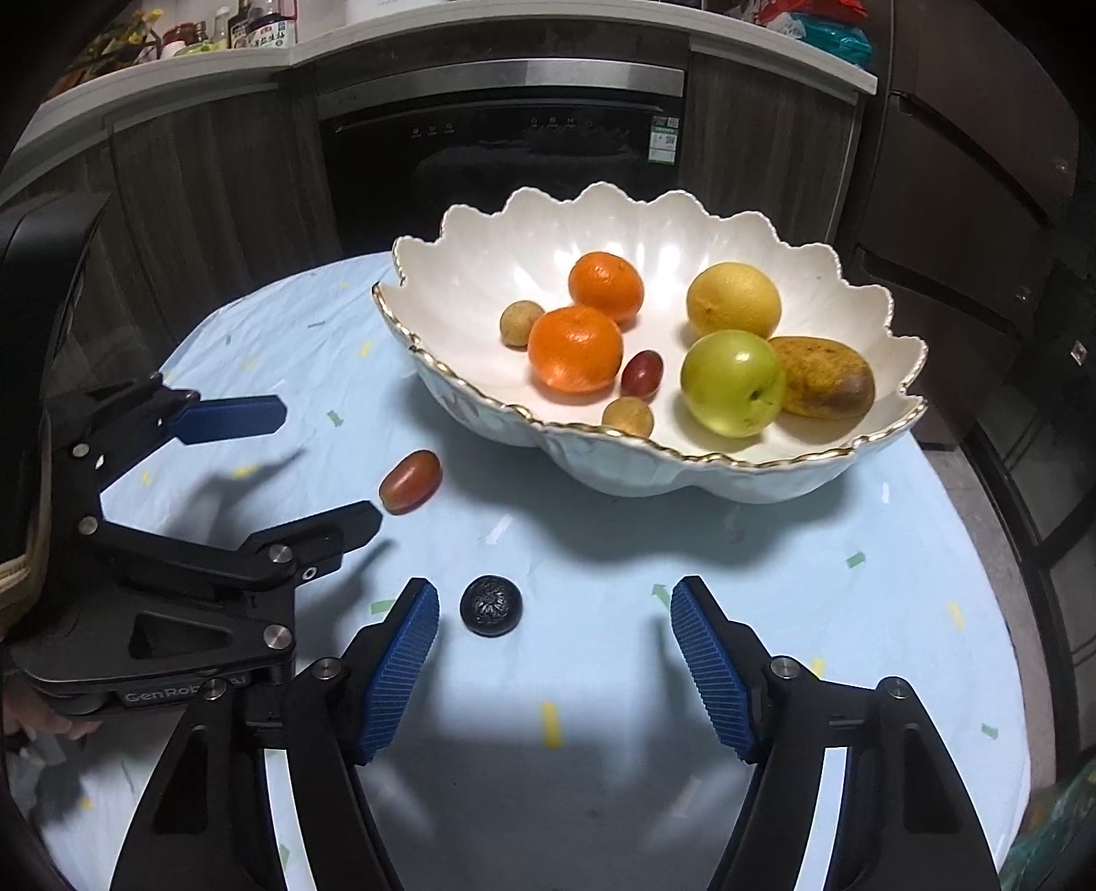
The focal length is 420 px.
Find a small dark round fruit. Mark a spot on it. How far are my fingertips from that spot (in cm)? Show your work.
Where the fingertips would meet: at (557, 587), depth: about 12.9 cm
Small dark round fruit: at (492, 606), depth: about 13.7 cm
Ahead = object depth - fingertip depth = 13.7 - 12.9 = 0.8 cm
Right of the fingertips: about -2.2 cm
Down from the fingertips: about 0.9 cm
Straight-line distance = sqrt(ahead^2 + right^2 + down^2) = sqrt(0.8^2 + (-2.2)^2 + 0.9^2) = 2.5 cm
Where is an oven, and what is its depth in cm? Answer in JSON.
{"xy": [499, 158], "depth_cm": 53.5}
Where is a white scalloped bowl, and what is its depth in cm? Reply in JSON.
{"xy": [478, 247], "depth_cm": 24.5}
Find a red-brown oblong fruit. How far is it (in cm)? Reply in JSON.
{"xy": [409, 481], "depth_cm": 16.6}
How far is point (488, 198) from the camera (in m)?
0.59
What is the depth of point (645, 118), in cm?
47.4
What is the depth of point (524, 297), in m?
0.27
